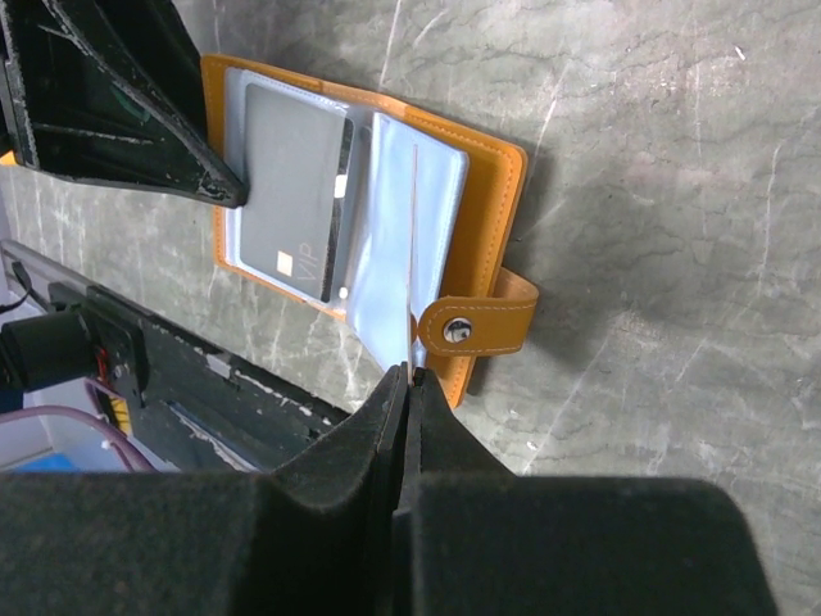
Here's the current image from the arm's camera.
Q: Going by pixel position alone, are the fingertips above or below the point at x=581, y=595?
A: Above.
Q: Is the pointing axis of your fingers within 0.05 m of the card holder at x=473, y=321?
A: Yes.
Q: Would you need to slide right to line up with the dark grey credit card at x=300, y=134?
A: No.
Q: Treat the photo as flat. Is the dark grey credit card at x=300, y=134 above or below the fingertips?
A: Above.
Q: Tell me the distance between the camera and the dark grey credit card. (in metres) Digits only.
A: 0.227
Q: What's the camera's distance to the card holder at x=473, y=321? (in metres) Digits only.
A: 0.170
